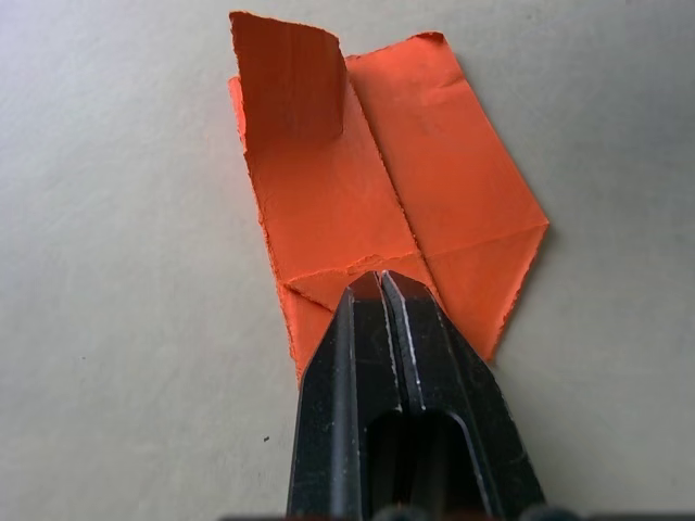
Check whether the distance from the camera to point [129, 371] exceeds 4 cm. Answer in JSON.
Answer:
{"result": true}
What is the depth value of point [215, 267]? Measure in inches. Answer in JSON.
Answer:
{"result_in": 4.3}
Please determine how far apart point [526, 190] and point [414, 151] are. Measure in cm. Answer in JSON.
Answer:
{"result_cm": 3.2}
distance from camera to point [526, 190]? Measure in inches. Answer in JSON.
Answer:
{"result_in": 4.5}
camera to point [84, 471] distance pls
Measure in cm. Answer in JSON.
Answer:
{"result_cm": 9.0}
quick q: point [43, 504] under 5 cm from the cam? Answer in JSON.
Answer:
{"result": false}
